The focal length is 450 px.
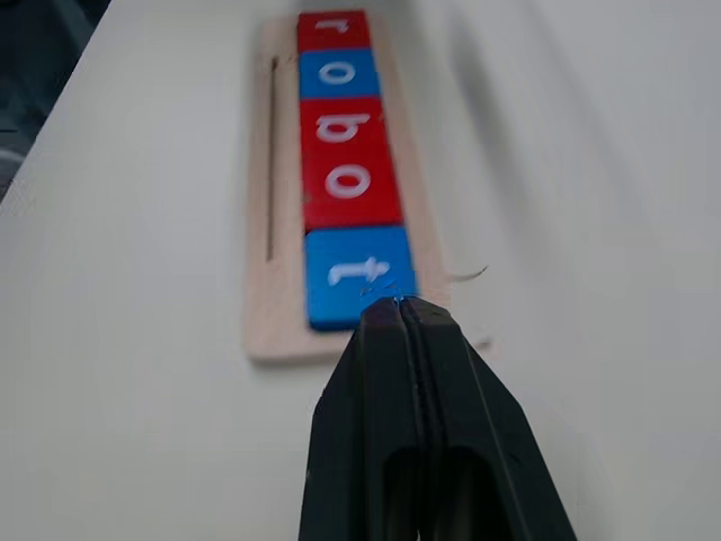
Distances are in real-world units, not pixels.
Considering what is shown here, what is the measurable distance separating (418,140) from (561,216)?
5.9cm

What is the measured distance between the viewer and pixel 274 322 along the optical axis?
12.6 cm

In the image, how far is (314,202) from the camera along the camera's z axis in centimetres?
13.6

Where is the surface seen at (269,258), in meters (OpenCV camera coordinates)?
(-0.026, -0.003, 0.138)

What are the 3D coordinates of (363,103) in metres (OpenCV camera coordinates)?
(0.003, -0.059, 0.159)

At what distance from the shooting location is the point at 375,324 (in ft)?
0.246

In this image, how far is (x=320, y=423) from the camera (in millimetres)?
66

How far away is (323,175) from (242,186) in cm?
3.6

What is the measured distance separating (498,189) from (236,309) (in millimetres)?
98

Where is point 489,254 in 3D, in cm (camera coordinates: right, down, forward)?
(4.3, -0.5, 14.2)

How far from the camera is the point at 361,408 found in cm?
6.3

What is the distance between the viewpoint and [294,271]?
0.133m

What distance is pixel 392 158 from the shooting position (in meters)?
0.151

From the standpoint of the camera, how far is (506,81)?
18.9 centimetres

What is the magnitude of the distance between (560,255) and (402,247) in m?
0.055

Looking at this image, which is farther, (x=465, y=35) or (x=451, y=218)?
(x=465, y=35)

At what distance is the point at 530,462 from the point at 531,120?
153mm

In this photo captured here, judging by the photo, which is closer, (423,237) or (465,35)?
(423,237)

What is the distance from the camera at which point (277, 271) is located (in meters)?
0.134

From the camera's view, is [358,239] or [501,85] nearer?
[358,239]
